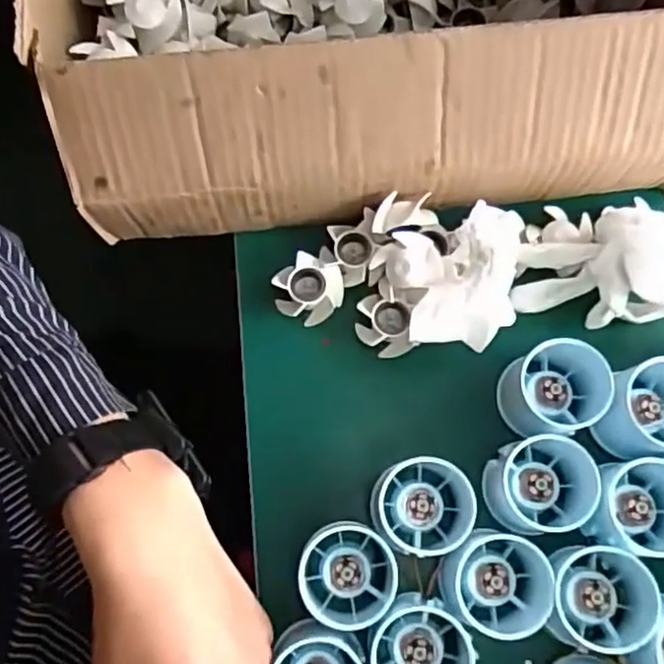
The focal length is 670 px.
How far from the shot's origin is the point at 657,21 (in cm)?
35.8

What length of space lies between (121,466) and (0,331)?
96mm

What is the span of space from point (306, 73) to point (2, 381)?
0.222 meters

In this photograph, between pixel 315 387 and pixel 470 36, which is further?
pixel 315 387

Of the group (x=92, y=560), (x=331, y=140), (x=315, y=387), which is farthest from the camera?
(x=315, y=387)

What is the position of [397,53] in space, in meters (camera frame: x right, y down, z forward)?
(0.035, -0.147, 0.356)

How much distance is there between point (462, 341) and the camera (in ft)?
1.359

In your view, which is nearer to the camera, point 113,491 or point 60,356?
point 113,491

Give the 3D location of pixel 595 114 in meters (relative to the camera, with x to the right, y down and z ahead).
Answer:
(0.152, -0.125, 0.387)

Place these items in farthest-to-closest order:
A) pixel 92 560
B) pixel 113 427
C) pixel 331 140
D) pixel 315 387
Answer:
pixel 315 387 > pixel 331 140 > pixel 113 427 > pixel 92 560

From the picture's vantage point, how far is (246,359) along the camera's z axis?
1.439ft

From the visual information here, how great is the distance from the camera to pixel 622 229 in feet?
1.314

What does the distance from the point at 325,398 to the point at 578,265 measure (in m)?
0.183

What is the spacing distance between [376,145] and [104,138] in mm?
155

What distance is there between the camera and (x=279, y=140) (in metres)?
0.384

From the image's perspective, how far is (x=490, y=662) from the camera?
38.4cm

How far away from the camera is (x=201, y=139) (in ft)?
1.253

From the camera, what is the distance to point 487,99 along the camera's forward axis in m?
0.372

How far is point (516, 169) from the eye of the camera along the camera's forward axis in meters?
0.406

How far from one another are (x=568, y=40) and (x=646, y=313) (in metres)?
0.176

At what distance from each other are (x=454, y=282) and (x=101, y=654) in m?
0.276

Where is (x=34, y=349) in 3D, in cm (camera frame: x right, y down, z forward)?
(-15.1, 0.9, 34.0)

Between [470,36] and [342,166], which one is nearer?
[470,36]
